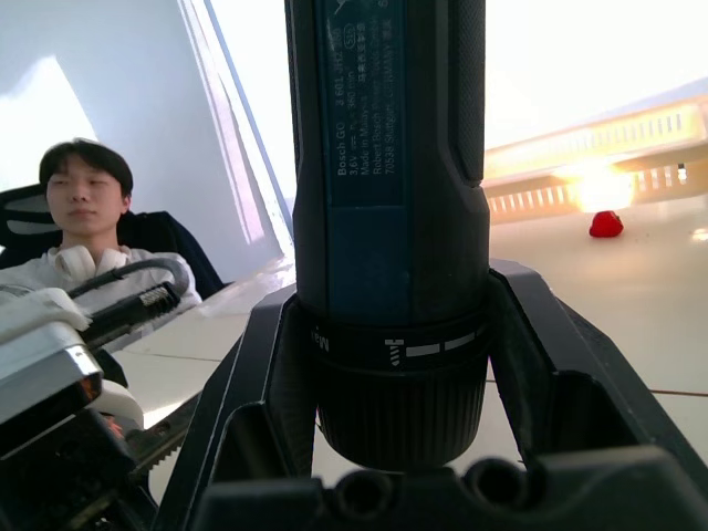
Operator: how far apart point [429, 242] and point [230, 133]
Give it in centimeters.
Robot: 110.5
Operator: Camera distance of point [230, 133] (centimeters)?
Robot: 107.7
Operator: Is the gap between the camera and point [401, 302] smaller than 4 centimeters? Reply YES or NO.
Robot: NO
